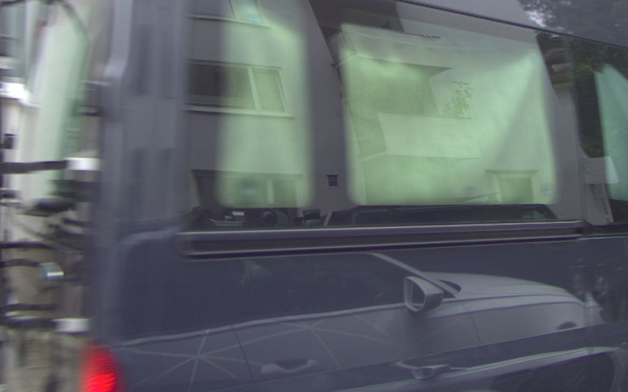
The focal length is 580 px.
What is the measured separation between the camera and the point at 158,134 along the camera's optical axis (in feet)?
3.72

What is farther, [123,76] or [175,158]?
[175,158]

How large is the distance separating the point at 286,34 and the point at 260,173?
14.1 inches

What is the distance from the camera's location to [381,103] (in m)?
1.52

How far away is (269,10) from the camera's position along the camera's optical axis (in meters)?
1.45

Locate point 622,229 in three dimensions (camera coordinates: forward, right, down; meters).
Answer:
(1.97, 1.00, 0.10)

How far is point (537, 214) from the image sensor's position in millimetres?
1813

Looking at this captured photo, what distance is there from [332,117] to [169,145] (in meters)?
0.59

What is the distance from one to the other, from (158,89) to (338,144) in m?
0.47

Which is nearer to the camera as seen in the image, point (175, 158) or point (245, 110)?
point (175, 158)

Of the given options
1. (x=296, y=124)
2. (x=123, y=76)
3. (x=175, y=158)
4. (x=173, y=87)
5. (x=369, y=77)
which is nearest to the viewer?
(x=123, y=76)

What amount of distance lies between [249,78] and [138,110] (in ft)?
1.09

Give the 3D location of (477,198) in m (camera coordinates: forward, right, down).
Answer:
(1.67, 0.46, 0.01)

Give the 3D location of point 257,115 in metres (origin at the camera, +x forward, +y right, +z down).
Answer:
(1.31, -0.13, -0.18)

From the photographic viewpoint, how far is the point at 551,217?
183 centimetres

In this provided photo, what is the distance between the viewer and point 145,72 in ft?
3.74

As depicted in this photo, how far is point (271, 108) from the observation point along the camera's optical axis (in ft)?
4.61

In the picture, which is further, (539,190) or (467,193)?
(539,190)

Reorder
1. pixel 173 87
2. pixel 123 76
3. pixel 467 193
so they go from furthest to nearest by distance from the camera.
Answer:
pixel 467 193 → pixel 173 87 → pixel 123 76

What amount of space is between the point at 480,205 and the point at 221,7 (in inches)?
36.1

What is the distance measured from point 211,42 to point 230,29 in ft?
0.45

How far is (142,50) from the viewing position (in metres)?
1.14

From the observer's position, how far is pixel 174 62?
118 centimetres
